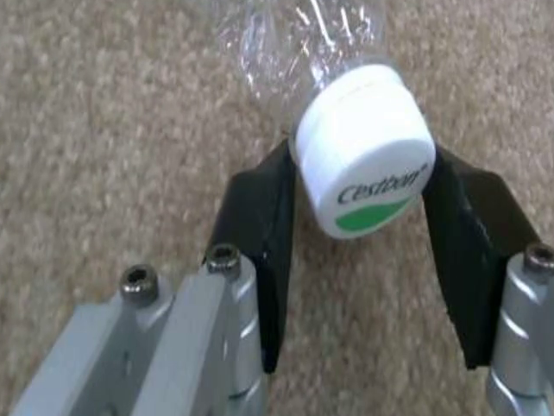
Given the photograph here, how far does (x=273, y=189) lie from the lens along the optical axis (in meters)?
0.102

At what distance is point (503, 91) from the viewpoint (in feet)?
0.537

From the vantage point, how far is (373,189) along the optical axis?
4.24 inches

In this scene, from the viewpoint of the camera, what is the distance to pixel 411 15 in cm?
16.5

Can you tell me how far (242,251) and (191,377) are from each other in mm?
28

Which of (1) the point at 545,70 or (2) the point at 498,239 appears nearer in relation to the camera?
(2) the point at 498,239

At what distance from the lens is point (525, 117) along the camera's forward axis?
16.2cm

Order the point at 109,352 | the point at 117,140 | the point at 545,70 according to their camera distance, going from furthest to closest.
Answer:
the point at 545,70 > the point at 117,140 > the point at 109,352

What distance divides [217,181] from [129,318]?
1.86 inches

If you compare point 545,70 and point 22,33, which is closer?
point 22,33

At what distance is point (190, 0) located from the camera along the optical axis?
0.450ft

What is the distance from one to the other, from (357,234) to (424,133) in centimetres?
2.9

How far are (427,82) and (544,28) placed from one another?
8.5 centimetres

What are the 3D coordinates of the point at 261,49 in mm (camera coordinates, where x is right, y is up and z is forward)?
(-5, 36, 127)

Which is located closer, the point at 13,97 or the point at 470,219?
the point at 470,219

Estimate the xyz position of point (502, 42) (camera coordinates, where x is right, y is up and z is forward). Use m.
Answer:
(0.101, 0.056, 0.175)

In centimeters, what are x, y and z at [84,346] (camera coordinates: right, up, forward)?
(-3.1, -1.7, 7.3)

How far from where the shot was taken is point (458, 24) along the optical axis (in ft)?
0.562

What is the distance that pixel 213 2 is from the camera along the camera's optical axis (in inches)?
5.28

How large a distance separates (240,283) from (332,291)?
4.5 centimetres

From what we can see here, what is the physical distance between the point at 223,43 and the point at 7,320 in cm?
7.9

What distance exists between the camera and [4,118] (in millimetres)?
114

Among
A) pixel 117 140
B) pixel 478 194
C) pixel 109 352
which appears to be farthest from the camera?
pixel 117 140
